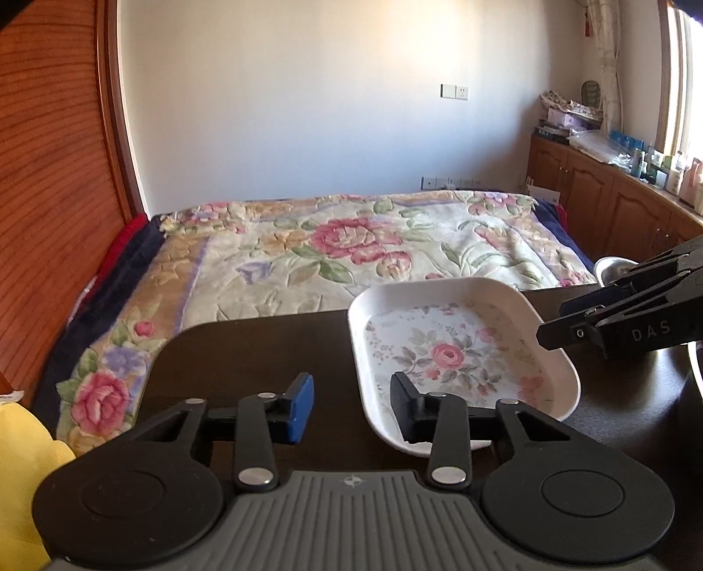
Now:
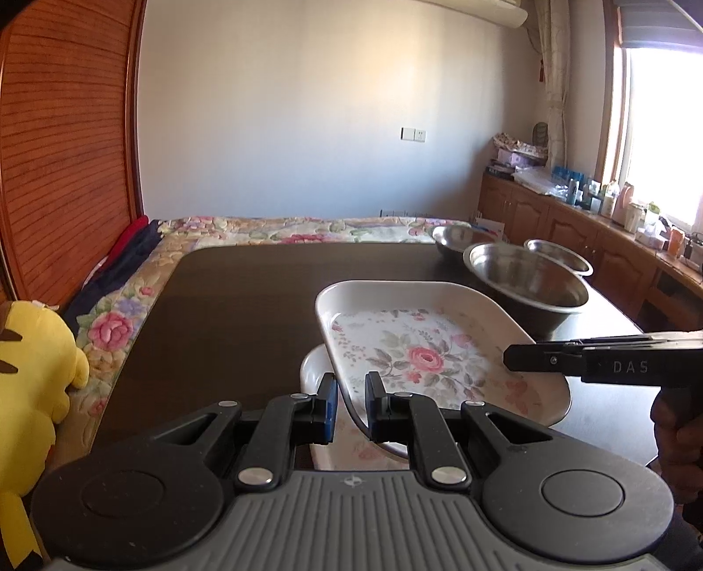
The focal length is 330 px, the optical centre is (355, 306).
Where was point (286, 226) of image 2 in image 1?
[320, 209]
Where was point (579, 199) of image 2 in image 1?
[644, 171]
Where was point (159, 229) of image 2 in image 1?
[162, 226]
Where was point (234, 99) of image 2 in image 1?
[242, 62]
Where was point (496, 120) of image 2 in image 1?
[543, 76]
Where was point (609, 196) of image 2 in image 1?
[674, 169]
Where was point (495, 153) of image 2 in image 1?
[545, 112]
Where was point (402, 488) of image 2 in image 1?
on the gripper
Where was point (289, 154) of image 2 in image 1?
[313, 119]
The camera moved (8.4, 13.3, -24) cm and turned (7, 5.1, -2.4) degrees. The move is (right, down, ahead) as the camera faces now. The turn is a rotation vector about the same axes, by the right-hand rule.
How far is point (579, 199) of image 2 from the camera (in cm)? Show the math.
Same point in image 1: (644, 171)
Lens distortion: too large to triangulate
Estimated depth ≈ 145.7 cm
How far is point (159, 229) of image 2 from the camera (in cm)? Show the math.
Same point in image 1: (162, 226)
Lens distortion: too large to triangulate
Estimated depth ≈ 112.9 cm
